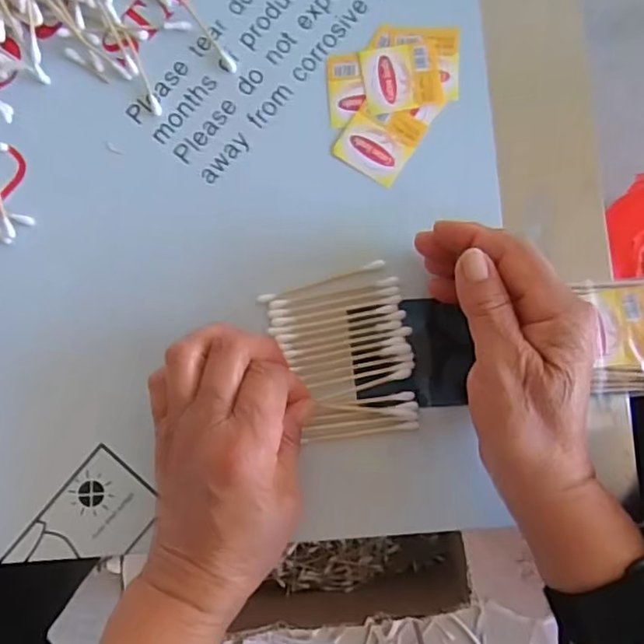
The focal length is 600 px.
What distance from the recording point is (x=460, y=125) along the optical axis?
1.122 feet

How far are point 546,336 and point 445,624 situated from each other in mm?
612

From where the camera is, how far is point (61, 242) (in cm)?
34.6

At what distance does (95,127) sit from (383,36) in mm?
175

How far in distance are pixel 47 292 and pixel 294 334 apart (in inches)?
5.63

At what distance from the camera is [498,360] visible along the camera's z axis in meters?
0.26

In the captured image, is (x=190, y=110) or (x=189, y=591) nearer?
(x=189, y=591)

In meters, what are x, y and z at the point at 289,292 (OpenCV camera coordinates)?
(-0.018, -0.016, 0.335)

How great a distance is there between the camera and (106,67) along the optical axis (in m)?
0.35

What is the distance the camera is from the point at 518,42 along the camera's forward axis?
0.35 meters

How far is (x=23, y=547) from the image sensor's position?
32.7 cm

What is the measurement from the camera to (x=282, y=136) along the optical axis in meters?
0.35

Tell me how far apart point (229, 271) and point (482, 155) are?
15.7 cm

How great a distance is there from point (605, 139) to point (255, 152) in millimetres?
645

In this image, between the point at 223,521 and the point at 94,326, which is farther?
the point at 94,326

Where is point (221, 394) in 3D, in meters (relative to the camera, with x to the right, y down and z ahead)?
(-0.047, 0.034, 0.280)

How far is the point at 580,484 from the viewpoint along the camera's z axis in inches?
10.08

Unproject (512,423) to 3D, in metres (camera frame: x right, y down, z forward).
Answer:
(0.079, 0.042, 0.253)

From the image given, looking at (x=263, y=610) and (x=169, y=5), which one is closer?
(x=169, y=5)

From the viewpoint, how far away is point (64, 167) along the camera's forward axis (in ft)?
1.14

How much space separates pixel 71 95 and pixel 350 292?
0.654 feet

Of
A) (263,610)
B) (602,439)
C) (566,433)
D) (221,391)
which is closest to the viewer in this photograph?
(566,433)

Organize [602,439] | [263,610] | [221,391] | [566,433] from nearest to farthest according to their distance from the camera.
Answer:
1. [566,433]
2. [221,391]
3. [602,439]
4. [263,610]
